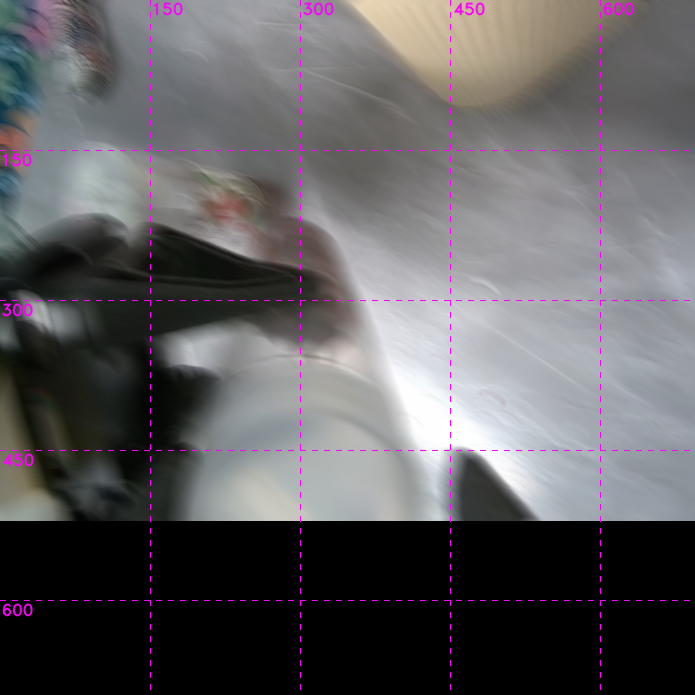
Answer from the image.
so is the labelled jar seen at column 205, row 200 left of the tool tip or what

Yes.

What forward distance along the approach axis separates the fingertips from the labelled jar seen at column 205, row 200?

19.3 cm.

